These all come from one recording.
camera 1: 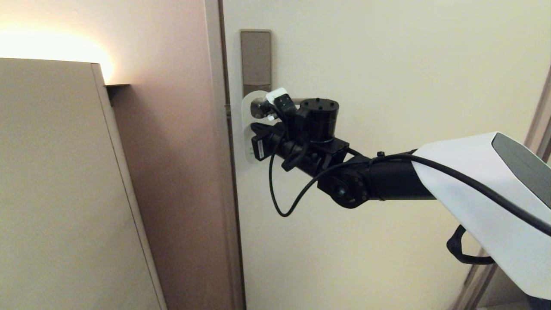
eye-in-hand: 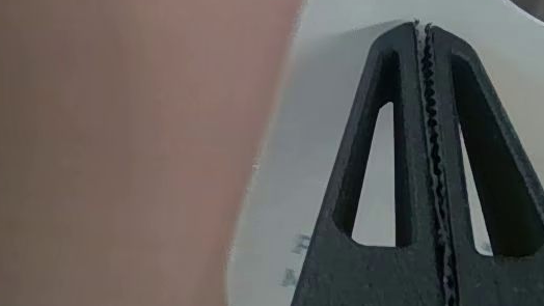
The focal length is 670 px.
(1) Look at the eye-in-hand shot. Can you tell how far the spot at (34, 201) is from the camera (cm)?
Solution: Measured from the camera, the spot at (34, 201) is 50 centimeters away.
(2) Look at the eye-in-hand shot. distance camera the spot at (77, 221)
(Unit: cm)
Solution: The camera's distance to the spot at (77, 221) comes out to 47 centimeters.
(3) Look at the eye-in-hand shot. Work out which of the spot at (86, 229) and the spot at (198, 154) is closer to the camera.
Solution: For the spot at (86, 229) versus the spot at (198, 154), closer to the camera is the spot at (198, 154).
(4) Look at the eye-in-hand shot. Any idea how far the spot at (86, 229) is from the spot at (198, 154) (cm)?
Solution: The Euclidean distance from the spot at (86, 229) to the spot at (198, 154) measures 15 centimeters.
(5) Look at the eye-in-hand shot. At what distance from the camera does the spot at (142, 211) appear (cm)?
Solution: The range from the camera to the spot at (142, 211) is 40 centimeters.
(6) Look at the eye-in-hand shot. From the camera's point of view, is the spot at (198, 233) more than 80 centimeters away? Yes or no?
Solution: No.
